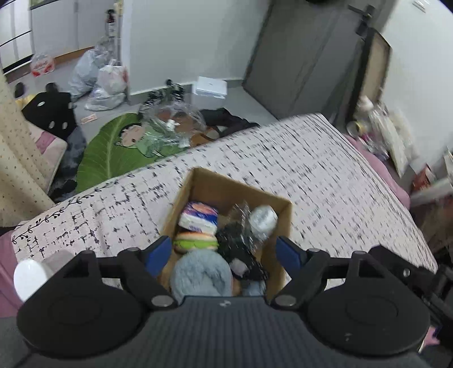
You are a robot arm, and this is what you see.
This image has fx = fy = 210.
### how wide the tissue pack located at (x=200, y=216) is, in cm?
5 cm

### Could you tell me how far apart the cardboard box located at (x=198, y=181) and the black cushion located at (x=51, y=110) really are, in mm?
955 mm

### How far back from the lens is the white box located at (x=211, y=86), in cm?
121 cm

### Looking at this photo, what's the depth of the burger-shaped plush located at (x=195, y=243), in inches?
11 in

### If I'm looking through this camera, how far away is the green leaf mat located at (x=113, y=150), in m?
0.93 m

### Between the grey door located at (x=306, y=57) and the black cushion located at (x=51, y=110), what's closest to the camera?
The black cushion

